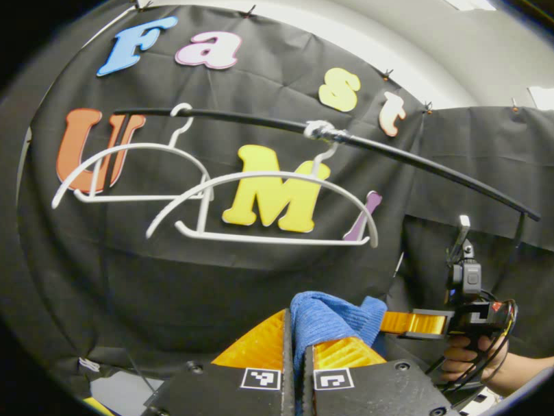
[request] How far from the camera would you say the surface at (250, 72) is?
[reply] 60.1 cm
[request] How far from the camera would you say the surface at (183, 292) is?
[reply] 62.9 cm
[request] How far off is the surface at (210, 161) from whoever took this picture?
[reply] 62.2 cm
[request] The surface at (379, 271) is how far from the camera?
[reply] 93.0 cm
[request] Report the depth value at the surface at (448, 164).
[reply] 79.7 cm
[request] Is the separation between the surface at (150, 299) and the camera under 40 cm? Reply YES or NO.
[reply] NO
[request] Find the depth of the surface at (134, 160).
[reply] 52.5 cm
